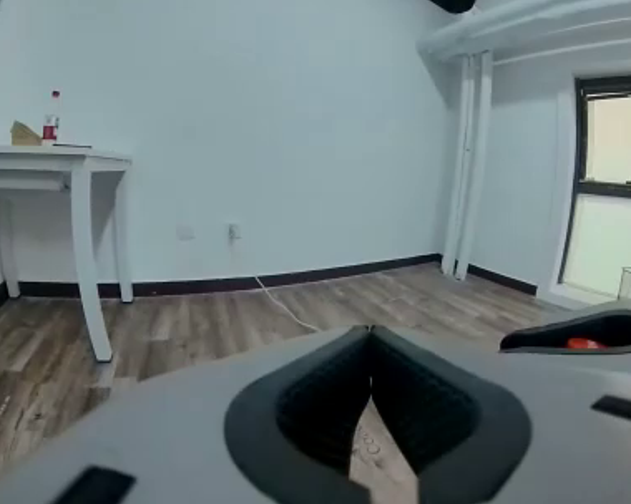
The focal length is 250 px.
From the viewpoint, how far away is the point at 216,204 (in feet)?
4.552

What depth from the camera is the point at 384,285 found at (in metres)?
1.742

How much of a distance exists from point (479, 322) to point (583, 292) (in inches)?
39.98

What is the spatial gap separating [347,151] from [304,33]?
0.831 metres

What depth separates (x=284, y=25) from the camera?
1.156 m

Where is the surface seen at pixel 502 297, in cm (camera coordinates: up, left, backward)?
(-38.1, -129.4, -149.7)

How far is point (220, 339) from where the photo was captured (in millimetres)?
1105

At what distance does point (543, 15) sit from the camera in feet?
2.305

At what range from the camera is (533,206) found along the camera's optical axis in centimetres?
140.7

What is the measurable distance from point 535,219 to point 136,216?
101.02 inches

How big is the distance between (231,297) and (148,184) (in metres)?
0.757

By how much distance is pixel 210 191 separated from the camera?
135.0cm

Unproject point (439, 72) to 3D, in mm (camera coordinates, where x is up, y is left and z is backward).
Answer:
(1594, -1064, -1679)

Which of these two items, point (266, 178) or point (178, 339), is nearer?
point (178, 339)

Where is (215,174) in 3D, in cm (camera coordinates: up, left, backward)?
(40.5, 56.4, -133.0)

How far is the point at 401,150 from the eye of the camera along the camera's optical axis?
176.0cm

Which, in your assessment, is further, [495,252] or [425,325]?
[495,252]

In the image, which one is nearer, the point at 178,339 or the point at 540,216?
the point at 178,339

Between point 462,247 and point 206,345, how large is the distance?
1870 mm

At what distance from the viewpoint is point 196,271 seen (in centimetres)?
145.5

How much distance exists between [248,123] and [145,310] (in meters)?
1.130
